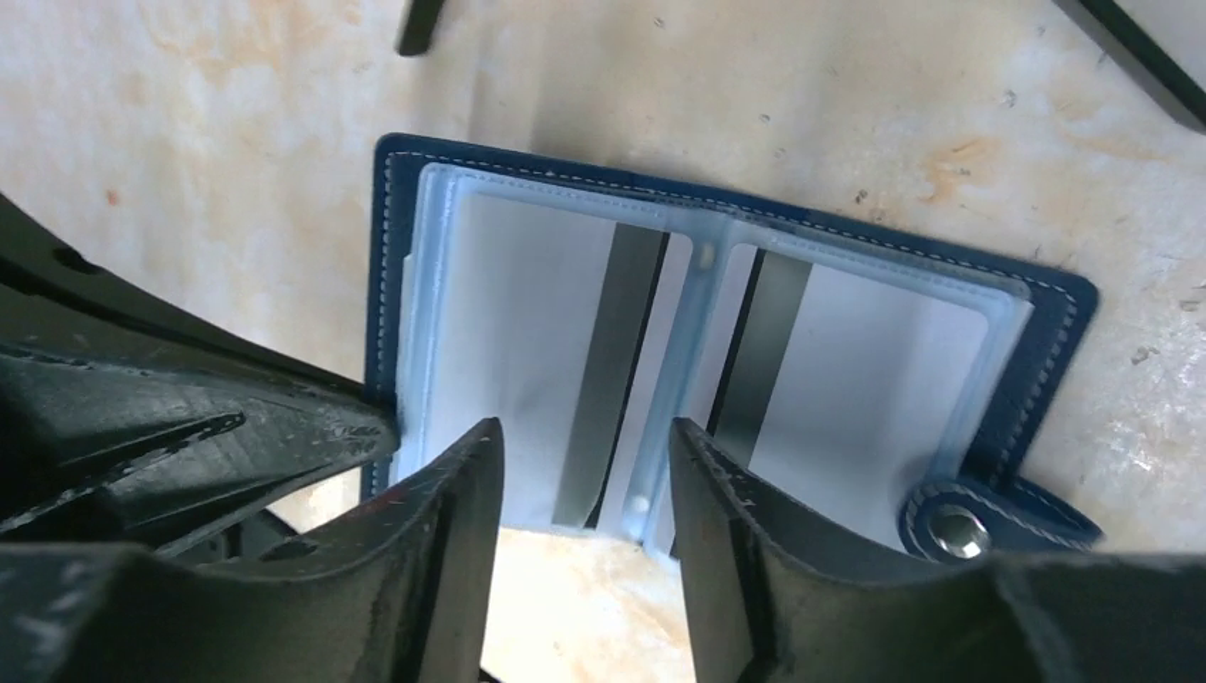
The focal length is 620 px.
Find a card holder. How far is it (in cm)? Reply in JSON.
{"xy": [605, 299], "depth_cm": 14.5}
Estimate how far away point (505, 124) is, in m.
0.18
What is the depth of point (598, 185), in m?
0.14
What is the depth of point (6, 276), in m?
0.13
